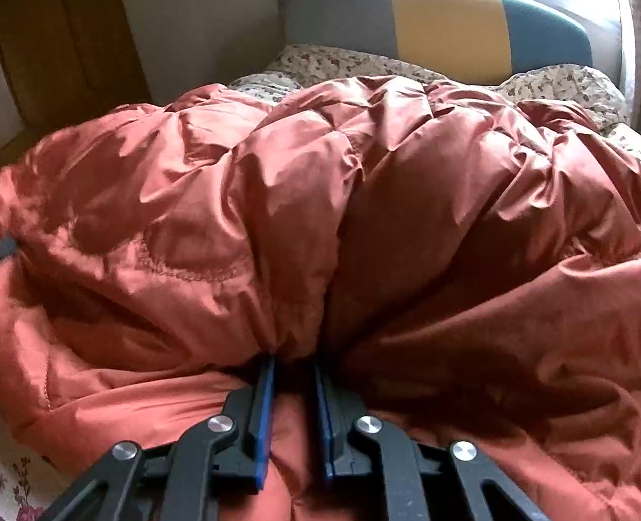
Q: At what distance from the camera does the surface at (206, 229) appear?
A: 3.8 inches.
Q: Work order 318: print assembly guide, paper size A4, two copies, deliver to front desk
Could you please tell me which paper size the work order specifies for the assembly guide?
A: A4
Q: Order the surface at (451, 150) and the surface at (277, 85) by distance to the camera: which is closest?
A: The surface at (451, 150) is closer.
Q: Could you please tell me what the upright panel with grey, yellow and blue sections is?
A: A headboard
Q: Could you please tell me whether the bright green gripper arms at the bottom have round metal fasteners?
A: They do, but the arms are black, not green
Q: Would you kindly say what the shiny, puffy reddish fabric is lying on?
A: The puffy reddish fabric is lying on a bed.
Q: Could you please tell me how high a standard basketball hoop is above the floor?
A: 10 feet (about 3.05 metres)
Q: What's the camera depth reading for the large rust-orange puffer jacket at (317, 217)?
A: 3.9 inches from the camera.
